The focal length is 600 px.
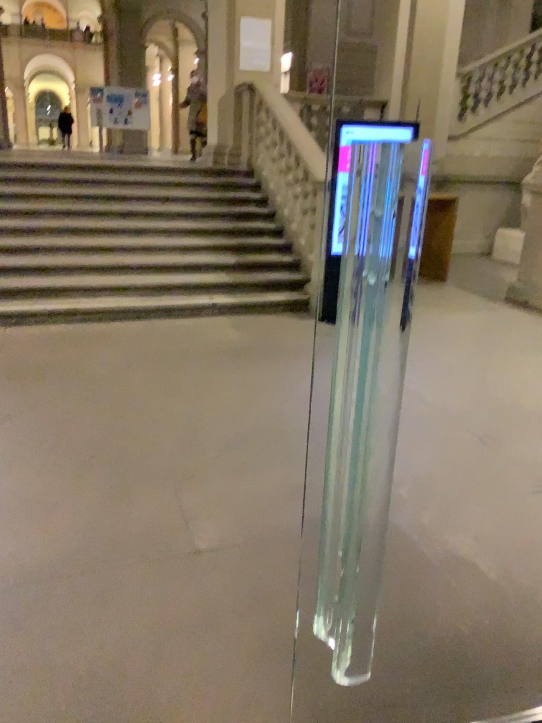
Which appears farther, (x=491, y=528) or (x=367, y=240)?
(x=491, y=528)

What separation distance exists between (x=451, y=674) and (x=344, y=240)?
1.49m

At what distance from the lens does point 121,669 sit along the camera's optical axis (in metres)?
1.84

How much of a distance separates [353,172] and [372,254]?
16cm

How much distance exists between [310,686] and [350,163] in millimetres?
1537

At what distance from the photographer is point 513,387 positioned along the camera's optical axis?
441 cm

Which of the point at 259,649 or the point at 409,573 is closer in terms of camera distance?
the point at 259,649

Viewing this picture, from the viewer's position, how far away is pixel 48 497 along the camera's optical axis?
276 cm

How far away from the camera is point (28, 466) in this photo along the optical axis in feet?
9.91

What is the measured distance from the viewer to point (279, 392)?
4105mm

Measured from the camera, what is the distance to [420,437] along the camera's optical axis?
3615mm

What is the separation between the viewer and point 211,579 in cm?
226

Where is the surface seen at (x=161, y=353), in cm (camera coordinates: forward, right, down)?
(479, -87, 0)

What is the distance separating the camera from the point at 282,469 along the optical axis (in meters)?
3.10

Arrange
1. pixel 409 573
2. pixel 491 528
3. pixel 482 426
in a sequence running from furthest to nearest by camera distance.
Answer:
pixel 482 426 → pixel 491 528 → pixel 409 573

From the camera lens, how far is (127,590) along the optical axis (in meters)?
2.19

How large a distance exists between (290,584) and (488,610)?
2.37ft

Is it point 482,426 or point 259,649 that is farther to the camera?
point 482,426

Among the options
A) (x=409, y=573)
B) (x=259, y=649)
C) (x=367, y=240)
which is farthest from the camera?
(x=409, y=573)

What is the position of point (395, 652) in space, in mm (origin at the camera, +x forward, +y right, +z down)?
(1963, 411, 979)

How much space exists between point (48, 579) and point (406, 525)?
1.51 m

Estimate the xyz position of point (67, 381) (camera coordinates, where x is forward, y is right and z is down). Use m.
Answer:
(4.16, -1.40, 0.19)

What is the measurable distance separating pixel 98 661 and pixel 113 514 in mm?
830
